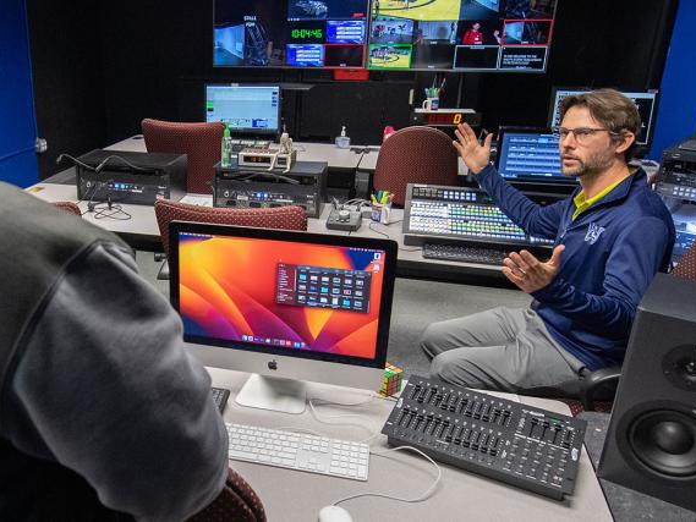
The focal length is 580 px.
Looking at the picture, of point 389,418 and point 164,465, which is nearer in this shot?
point 164,465

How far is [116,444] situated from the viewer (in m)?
0.56

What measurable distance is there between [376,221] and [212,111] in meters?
2.07

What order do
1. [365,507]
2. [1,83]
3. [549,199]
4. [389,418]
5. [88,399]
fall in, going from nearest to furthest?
[88,399]
[365,507]
[389,418]
[549,199]
[1,83]

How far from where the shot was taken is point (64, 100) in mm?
5591

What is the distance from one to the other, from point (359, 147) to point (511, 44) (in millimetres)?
1626

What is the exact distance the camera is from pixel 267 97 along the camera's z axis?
4.04m

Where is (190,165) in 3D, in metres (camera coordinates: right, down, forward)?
(-0.97, -0.59, 3.55)

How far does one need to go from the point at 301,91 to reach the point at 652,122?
2.54 m

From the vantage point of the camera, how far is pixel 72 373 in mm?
512

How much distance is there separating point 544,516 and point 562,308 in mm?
761

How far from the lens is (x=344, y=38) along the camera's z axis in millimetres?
4918

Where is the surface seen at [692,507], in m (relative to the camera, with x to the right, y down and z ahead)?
(0.64, 0.46, 1.07)

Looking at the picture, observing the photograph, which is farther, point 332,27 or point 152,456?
point 332,27

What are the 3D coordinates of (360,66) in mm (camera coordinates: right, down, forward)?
(105, -1663, 4929)

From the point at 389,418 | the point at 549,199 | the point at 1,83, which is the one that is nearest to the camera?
the point at 389,418

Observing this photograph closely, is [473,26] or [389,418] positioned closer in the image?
[389,418]

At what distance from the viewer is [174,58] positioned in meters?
6.06

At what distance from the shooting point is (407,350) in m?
2.95

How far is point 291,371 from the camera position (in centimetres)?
132

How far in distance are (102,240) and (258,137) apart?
3.77 meters

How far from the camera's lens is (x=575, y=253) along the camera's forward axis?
1969mm

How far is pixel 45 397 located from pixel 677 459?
108cm
